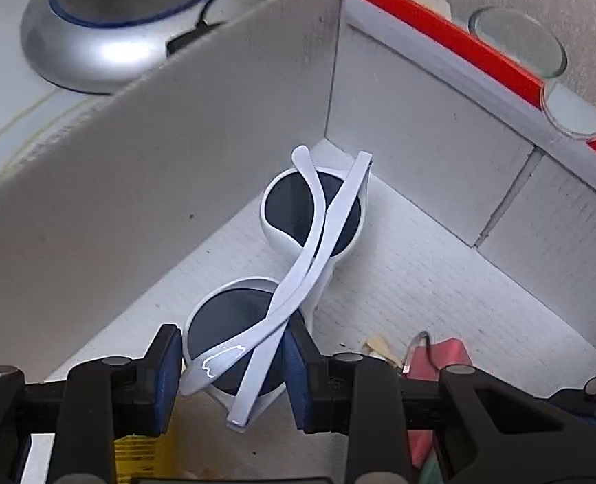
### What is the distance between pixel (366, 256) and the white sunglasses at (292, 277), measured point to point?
Around 98mm, point to point.

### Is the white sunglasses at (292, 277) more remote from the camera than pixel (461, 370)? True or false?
True.

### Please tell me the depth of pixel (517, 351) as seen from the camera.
231mm from the camera.

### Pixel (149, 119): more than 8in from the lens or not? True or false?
False.

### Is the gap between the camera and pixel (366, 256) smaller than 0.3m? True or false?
True.

